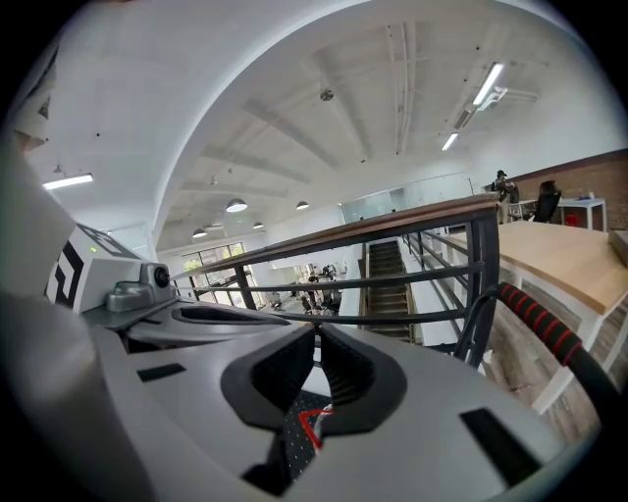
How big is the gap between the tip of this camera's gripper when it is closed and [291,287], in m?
0.683

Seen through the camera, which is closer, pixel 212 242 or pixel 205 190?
pixel 205 190

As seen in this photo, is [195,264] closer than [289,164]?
No

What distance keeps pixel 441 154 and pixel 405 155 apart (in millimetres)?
1428

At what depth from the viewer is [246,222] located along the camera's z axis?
703.3 centimetres

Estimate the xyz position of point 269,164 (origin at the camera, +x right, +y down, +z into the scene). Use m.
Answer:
(-1.571, -2.882, 4.305)

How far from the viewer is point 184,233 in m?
5.053

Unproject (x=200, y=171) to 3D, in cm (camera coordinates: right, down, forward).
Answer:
(-336.0, -233.1, 328.1)

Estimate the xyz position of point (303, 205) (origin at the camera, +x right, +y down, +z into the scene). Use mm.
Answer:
(-543, -1873, 5778)

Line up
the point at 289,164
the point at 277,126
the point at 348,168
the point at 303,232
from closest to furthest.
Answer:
the point at 277,126, the point at 289,164, the point at 348,168, the point at 303,232

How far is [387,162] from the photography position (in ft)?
16.507

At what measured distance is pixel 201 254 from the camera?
6103mm

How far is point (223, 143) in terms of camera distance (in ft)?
9.054

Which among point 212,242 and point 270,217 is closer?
point 212,242

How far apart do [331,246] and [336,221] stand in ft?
20.907

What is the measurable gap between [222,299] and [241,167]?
631.7 cm

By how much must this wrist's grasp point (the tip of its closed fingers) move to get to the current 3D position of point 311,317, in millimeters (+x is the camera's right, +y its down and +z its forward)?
(-23, 296, 637)

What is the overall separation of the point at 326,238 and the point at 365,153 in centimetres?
568.0

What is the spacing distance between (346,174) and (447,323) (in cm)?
630.5

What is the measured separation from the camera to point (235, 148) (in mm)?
3074

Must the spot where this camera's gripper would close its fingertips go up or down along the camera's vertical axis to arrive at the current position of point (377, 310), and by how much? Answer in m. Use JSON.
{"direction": "down", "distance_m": 1.771}

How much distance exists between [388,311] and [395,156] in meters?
5.719

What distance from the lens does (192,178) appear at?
11.222 feet

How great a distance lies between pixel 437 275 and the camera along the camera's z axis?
1.443 feet

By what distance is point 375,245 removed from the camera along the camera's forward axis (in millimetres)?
6274

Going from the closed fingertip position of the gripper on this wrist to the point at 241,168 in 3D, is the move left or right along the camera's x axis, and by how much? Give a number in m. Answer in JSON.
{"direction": "left", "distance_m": 2.360}

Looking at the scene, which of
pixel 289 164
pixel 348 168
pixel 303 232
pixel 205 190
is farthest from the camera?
pixel 303 232
